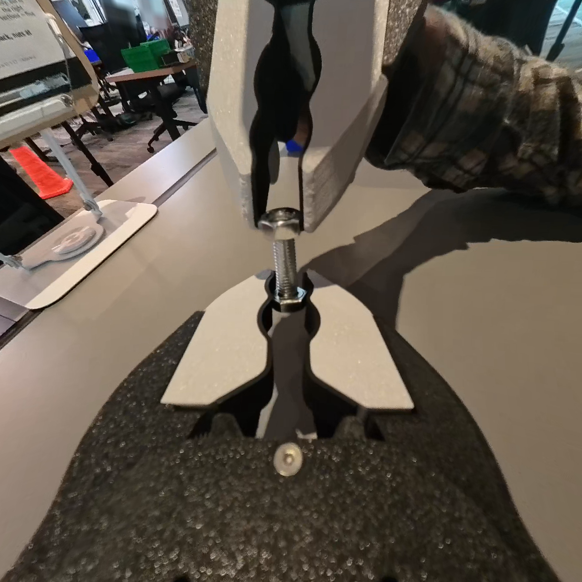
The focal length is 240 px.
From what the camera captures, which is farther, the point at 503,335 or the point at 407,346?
the point at 503,335

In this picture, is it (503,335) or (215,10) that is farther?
(503,335)

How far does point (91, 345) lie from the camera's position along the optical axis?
25.8cm

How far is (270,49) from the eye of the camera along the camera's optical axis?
0.309 feet

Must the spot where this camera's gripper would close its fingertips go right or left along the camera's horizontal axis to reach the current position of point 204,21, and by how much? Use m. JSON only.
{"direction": "left", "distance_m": 0.034}

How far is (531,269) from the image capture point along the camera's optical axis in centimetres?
23.1

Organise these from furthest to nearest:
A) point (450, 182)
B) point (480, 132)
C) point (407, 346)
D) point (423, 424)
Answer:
1. point (450, 182)
2. point (480, 132)
3. point (407, 346)
4. point (423, 424)

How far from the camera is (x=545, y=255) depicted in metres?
0.24

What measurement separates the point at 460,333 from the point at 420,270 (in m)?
0.07

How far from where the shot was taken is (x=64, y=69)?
304mm

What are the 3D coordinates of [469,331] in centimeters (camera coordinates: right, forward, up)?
(14.9, 20.4, -3.4)

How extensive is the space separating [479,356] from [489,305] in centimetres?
5.3

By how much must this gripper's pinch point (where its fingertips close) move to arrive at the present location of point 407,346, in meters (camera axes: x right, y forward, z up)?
(0.040, -0.062, -0.028)

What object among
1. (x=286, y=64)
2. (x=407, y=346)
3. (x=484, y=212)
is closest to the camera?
(x=407, y=346)

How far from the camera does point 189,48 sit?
1.79m

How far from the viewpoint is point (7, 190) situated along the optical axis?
33.55 inches

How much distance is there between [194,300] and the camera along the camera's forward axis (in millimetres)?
275

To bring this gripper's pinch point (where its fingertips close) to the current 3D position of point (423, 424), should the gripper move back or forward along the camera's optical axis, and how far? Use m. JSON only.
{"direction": "back", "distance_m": 0.084}

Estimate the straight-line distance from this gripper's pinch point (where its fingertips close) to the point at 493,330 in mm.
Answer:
182

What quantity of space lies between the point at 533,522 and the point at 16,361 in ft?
1.46

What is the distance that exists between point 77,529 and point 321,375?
56 mm

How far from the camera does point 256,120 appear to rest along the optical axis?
92mm

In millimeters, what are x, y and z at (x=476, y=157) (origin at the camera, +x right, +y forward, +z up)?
(161, 212, 116)

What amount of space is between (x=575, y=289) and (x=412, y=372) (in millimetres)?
253

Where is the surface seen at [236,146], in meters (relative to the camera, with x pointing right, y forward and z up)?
(-0.021, 0.094, 0.055)

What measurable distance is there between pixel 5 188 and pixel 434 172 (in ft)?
4.28

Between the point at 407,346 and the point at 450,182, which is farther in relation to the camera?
the point at 450,182
